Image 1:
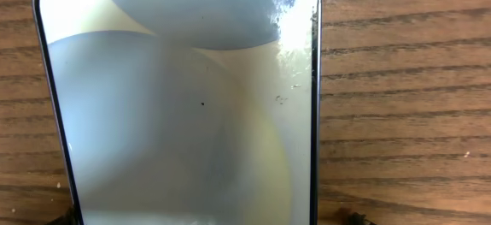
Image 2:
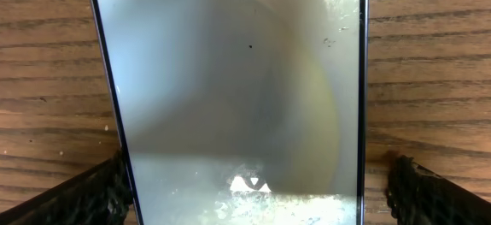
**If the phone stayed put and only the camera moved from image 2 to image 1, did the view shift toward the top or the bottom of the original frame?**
The top.

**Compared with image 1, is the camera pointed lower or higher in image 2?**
Lower.

